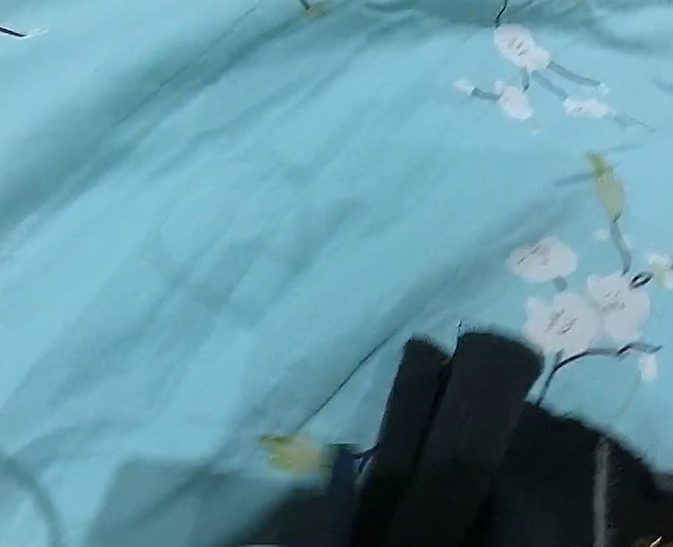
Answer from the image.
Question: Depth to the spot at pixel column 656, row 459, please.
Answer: Looking through the camera, the spot at pixel column 656, row 459 is about 13.8 centimeters away.

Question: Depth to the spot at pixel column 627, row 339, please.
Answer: Looking through the camera, the spot at pixel column 627, row 339 is about 15.0 centimeters away.

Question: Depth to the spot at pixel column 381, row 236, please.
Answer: Looking through the camera, the spot at pixel column 381, row 236 is about 13.8 centimeters away.

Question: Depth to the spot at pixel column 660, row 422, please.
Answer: Looking through the camera, the spot at pixel column 660, row 422 is about 14.3 centimeters away.

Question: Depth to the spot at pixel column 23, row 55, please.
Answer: Looking through the camera, the spot at pixel column 23, row 55 is about 11.4 centimeters away.

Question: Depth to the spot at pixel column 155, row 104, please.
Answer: Looking through the camera, the spot at pixel column 155, row 104 is about 12.1 centimeters away.

